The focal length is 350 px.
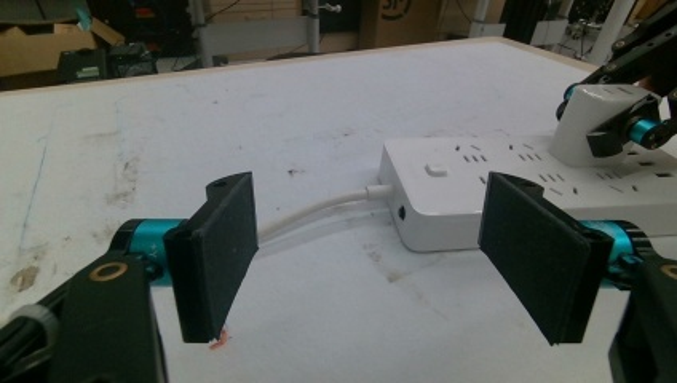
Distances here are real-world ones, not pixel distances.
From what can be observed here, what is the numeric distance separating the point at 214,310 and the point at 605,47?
2.407 meters

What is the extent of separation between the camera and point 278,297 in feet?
0.592

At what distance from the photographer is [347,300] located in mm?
181

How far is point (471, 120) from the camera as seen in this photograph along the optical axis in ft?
1.167

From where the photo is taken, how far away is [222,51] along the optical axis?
179.4 cm

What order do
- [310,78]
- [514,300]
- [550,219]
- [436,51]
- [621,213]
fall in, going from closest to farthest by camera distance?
[550,219]
[514,300]
[621,213]
[310,78]
[436,51]

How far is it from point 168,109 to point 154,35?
2.492m

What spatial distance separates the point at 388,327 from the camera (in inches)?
6.67

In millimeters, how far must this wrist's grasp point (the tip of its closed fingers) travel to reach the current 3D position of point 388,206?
126

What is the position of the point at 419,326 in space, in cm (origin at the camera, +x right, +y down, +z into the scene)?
(4.0, 6.7, 17.1)

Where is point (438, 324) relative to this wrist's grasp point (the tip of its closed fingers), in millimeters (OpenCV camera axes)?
(40, 64, 60)

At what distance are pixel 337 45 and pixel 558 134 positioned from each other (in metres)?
2.647

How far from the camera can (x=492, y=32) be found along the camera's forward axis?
208.9cm

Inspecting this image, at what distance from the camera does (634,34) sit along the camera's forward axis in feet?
0.822

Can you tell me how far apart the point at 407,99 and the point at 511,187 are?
1.035 ft

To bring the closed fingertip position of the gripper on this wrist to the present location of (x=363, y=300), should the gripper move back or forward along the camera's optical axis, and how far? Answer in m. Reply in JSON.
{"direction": "forward", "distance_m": 0.070}

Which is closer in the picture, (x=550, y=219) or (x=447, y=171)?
(x=550, y=219)

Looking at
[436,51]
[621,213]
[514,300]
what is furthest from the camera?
[436,51]

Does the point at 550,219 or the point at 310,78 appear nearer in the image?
the point at 550,219

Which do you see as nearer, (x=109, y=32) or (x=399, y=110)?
(x=399, y=110)

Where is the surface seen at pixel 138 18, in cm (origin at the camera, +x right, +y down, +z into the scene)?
(-133.4, -115.3, 228.4)

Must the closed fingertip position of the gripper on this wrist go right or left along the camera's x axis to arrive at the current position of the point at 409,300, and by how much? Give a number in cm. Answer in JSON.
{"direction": "right", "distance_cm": 2.7}

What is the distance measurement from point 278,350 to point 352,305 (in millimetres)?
42

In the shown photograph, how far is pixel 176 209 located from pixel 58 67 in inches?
60.06

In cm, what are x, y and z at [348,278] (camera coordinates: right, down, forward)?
(0.6, 4.8, 19.2)

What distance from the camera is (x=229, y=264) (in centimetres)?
8.6

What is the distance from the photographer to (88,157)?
27.6 centimetres
